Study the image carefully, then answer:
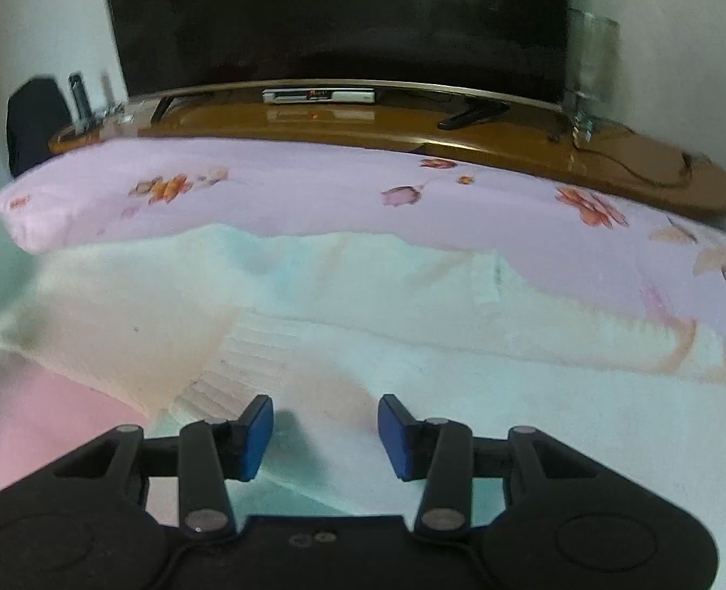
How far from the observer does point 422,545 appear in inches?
2.03

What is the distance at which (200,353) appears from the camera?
0.197m

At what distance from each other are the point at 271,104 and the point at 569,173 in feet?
2.352

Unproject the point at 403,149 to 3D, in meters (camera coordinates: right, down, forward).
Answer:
(0.075, -0.257, 0.677)

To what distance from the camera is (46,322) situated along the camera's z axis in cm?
21.5

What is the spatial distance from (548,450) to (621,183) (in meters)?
0.653

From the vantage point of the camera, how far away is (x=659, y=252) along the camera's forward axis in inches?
10.41

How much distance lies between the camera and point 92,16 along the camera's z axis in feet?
3.587

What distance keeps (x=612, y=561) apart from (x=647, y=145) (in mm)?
1023

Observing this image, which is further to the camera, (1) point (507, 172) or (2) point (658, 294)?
(1) point (507, 172)

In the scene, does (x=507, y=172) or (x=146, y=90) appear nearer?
(x=507, y=172)

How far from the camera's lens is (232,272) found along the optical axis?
0.248 meters

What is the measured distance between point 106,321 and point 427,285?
200 mm

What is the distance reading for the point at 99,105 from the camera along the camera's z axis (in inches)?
54.68

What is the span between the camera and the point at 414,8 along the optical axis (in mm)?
639

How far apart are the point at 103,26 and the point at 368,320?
1.797 metres

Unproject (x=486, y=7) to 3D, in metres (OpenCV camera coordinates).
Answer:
(0.246, -0.536, 0.585)

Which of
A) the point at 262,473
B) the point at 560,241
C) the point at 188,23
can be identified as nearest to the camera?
the point at 262,473

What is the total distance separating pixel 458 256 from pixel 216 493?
0.217 metres

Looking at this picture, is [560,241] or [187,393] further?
[560,241]

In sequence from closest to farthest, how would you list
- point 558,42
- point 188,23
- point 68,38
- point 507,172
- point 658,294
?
1. point 658,294
2. point 507,172
3. point 558,42
4. point 188,23
5. point 68,38

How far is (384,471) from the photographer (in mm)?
146

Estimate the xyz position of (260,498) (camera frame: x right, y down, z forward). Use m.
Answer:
(-0.038, 0.077, 0.135)
